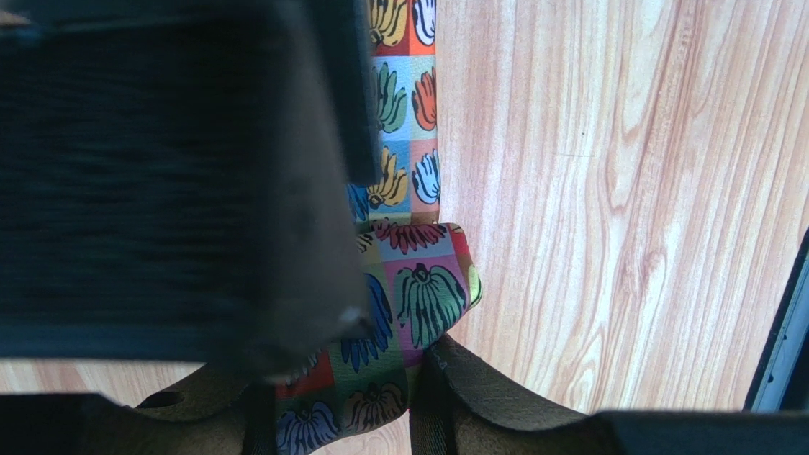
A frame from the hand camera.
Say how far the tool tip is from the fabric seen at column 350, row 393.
46 mm

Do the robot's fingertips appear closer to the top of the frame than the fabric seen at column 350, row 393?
yes

